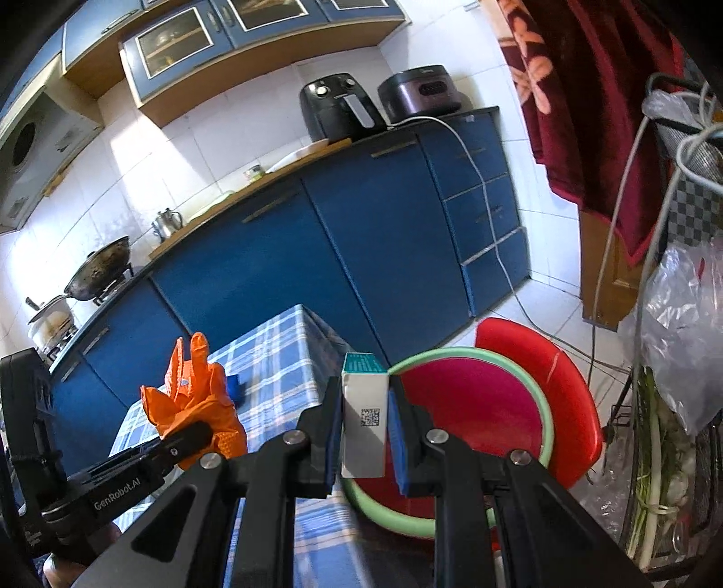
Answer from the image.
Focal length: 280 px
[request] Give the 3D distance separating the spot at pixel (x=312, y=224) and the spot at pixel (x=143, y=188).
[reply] Estimated: 85.2 centimeters.
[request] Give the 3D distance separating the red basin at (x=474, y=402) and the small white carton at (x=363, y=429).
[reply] Estimated: 32.8 centimeters.
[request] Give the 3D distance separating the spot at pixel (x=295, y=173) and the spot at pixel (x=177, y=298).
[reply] Estimated: 44.1 centimeters.
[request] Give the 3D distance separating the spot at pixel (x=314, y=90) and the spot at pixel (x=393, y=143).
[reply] Estimated: 35.3 centimeters.
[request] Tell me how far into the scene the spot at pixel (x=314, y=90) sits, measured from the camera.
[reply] I'd say 68.7 centimeters.
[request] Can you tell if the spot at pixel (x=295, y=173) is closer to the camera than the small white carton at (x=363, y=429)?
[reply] no
